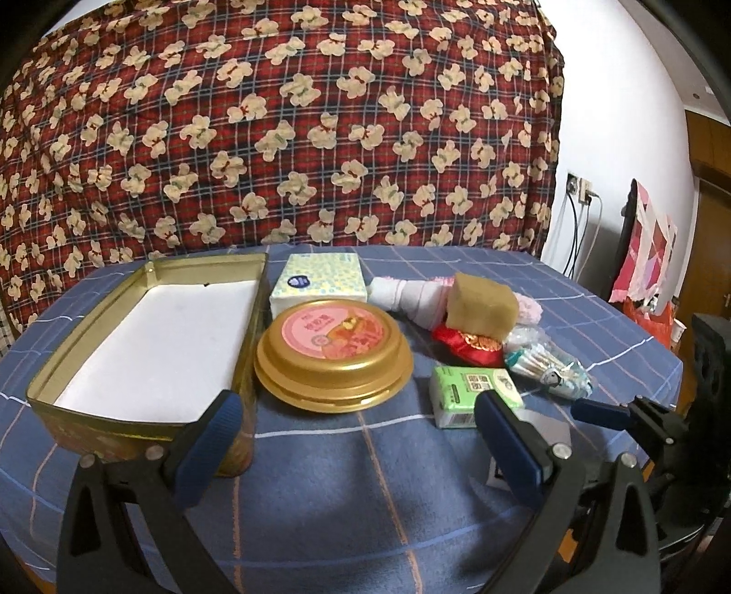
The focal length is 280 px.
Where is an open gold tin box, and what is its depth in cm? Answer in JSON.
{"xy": [151, 329], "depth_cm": 25.0}
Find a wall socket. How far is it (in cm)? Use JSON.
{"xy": [580, 192], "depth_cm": 67.5}
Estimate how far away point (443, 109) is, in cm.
48.1
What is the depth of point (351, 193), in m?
0.542
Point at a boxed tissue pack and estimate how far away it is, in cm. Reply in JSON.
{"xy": [320, 283], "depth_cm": 26.8}
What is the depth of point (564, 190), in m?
0.668
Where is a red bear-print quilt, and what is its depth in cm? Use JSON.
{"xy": [283, 124], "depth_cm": 42.1}
